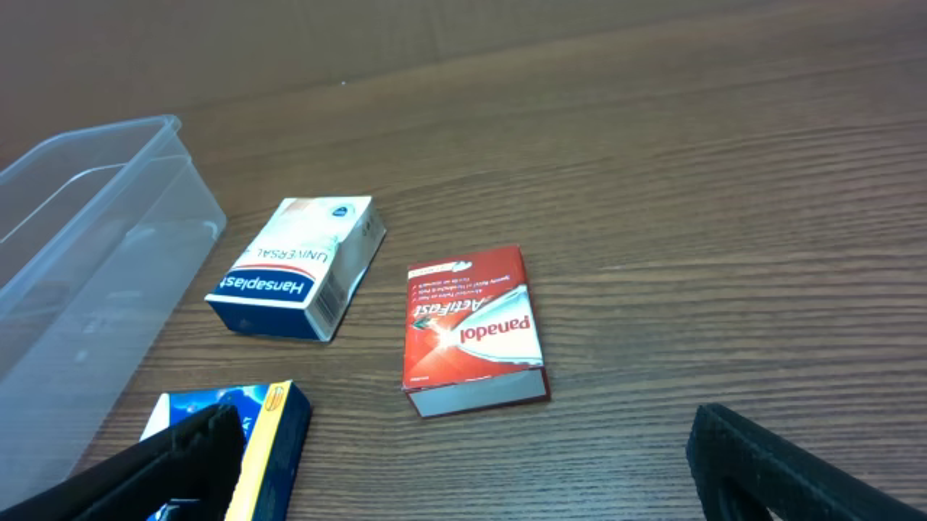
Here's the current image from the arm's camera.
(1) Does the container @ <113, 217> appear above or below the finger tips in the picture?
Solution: Above.
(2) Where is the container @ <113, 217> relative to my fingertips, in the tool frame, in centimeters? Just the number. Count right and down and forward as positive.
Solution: (-22.4, 2.9, 21.0)
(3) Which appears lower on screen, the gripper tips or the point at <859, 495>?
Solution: The point at <859, 495>.
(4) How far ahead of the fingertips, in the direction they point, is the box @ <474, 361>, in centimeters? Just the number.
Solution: 11.8
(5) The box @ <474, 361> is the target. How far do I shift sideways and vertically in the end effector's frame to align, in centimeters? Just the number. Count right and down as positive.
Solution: (0.7, 7.1)
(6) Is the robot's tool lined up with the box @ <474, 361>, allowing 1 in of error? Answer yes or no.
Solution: No.
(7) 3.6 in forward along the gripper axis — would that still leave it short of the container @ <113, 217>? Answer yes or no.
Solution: Yes.
